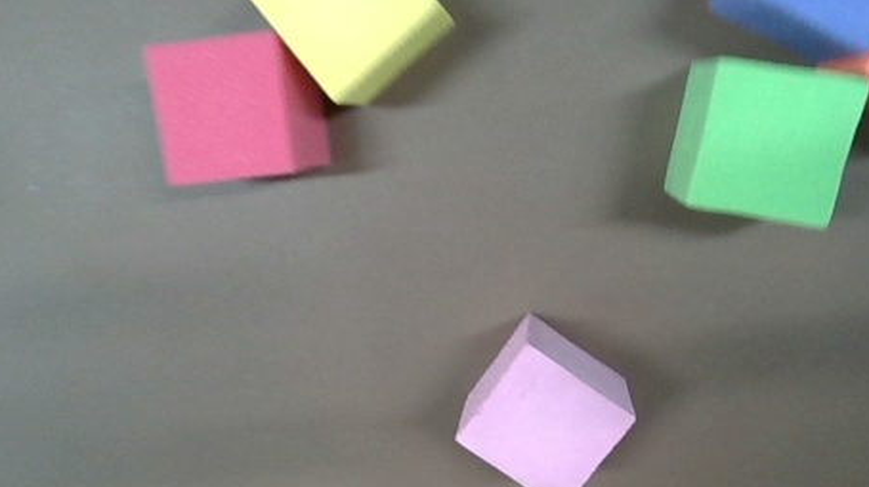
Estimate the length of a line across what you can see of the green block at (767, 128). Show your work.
Physical size ~ 6.0 cm
Edge pixels: (753, 216), (778, 66)
Size in pixels = sqrt((778 - 753)**2 + (216 - 66)**2) = 152 px
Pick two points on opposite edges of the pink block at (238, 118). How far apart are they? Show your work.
Physical size ~ 5.9 cm
Edge pixels: (229, 37), (246, 177)
Size in pixels = sqrt((246 - 229)**2 + (177 - 37)**2) = 141 px
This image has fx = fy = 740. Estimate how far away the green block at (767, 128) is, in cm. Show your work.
Distance = focal length * physical size / size in pixels = 740 * 6.0 / 152 = 29.2 cm
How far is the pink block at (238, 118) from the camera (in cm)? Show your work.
Distance = focal length * physical size / size in pixels = 740 * 5.9 / 141 = 31.0 cm
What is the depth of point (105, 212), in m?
0.402
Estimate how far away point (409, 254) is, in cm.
39.2
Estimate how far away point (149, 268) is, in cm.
40.9
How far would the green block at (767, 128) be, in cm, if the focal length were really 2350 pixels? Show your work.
Distance = focal length * physical size / size in pixels = 2350 * 6.0 / 152 = 92.8 cm
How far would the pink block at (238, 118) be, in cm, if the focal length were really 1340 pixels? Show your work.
Distance = focal length * physical size / size in pixels = 1340 * 5.9 / 141 = 56.1 cm
